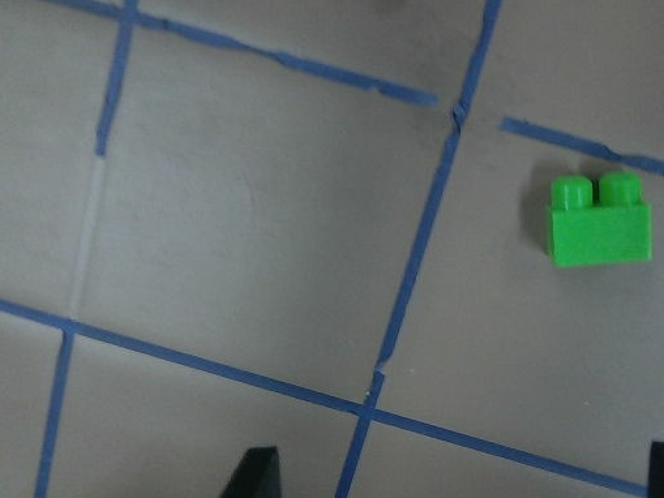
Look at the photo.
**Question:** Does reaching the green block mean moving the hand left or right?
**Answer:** right

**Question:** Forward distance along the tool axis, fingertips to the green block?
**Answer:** 24.2 cm

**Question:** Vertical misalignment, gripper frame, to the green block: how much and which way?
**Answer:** up 4.4 cm

